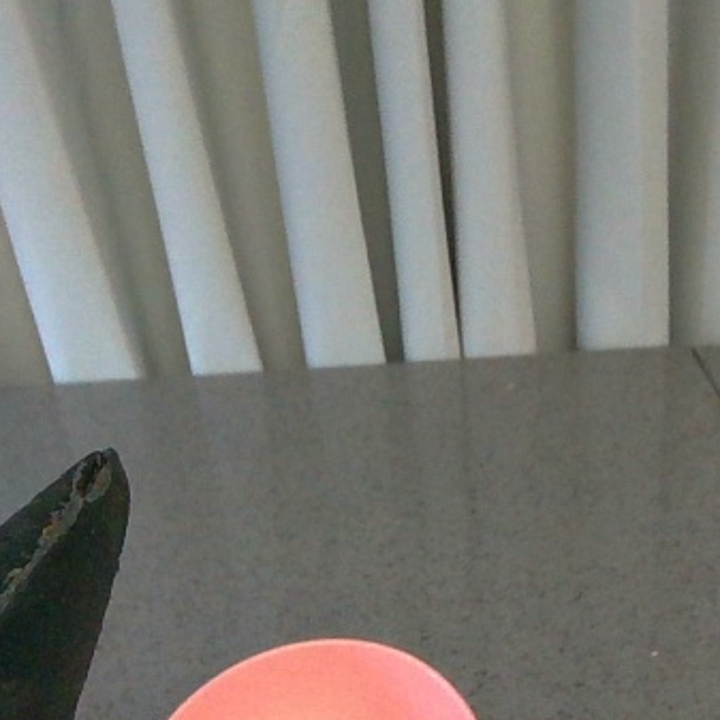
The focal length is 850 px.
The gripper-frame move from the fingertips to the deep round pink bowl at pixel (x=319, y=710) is 3 centimetres left, 28 centimetres down and 15 centimetres forward.
